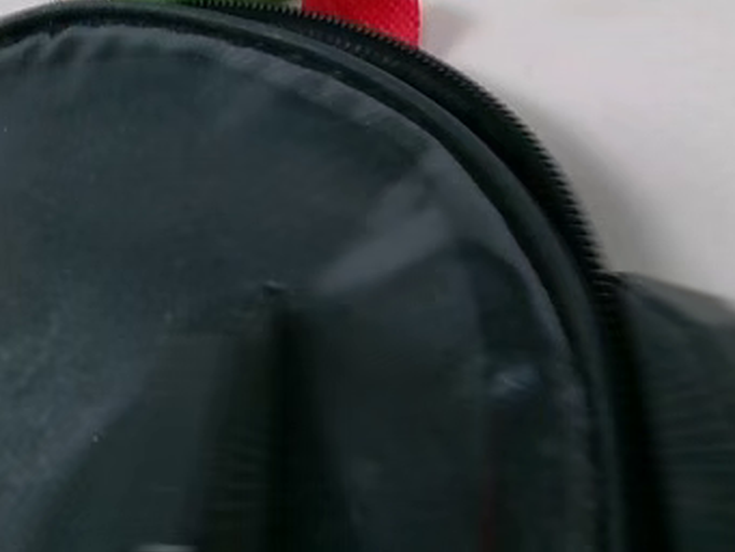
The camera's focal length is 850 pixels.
* **point (130, 180) farther than point (613, 279) by:** 0.028 meters
* **distance point (371, 253) to point (274, 221):** 0.015 meters
* **est. distance point (496, 156) to point (216, 20):** 0.051 meters
* **point (216, 20) observed depth:** 0.126 meters
